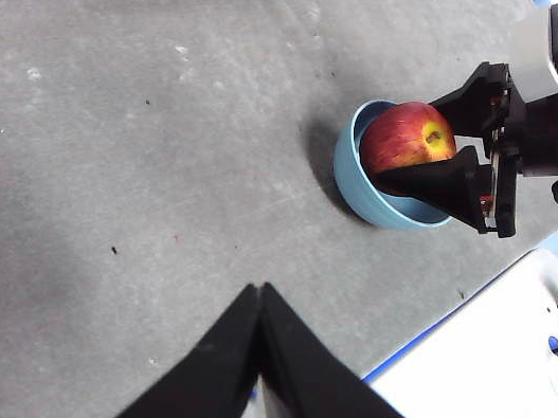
> sideways move needed to align with the blue bowl at (x=394, y=212) (m)?
right by 0.102
> I need to know whether the apple at (x=411, y=134) is less than 0.17 meters from the hand's fingertips.
No.
> Moving forward 0.11 meters along where it's aimed, does the hand stay short of the blue bowl at (x=394, y=212)?
Yes.
